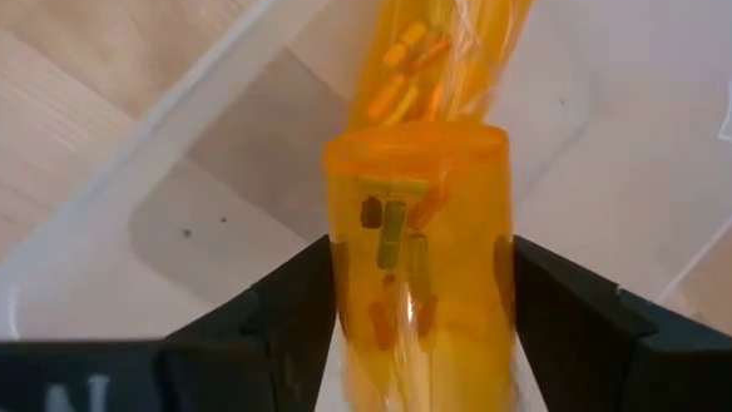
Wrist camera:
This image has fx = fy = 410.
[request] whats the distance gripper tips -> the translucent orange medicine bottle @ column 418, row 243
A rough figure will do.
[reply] roughly 0.02 m
